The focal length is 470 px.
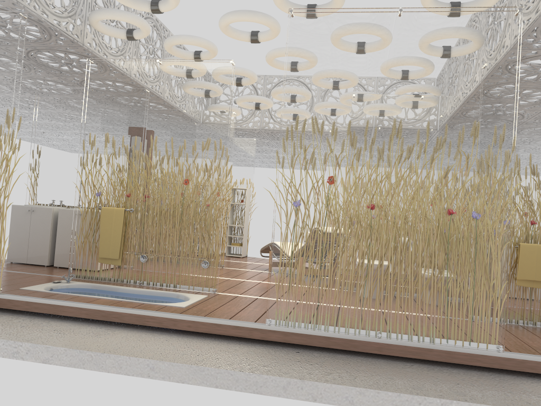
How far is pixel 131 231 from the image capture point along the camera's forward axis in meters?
5.37

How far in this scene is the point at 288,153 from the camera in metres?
3.82

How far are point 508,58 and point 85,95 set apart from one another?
4.47m

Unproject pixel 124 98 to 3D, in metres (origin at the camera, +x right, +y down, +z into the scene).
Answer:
(-1.70, -1.22, 5.46)

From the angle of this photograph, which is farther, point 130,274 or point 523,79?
point 130,274

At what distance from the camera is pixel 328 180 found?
3.75 meters

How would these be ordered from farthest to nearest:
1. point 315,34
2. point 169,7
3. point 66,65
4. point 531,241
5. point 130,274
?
1. point 66,65
2. point 130,274
3. point 169,7
4. point 531,241
5. point 315,34

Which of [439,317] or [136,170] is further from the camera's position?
[136,170]

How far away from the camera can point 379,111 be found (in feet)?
12.2

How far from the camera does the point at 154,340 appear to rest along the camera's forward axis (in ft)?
12.2

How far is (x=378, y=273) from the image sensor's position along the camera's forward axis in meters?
3.65

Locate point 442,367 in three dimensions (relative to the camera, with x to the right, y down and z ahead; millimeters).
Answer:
(1311, 1250, 3571)

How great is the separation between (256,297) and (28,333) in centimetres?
228

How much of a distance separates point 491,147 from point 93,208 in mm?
4231

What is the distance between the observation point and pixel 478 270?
3.52 meters

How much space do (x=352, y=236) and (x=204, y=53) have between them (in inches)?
154

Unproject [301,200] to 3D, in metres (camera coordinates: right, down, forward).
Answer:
(0.25, -0.02, 3.78)

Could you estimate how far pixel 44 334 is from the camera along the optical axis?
366 centimetres

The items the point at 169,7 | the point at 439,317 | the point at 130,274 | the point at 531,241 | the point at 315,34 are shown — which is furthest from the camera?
the point at 130,274

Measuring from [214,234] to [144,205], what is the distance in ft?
2.93

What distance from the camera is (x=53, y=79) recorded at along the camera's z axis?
732 centimetres

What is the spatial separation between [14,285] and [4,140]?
1494mm

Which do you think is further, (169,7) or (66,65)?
(66,65)
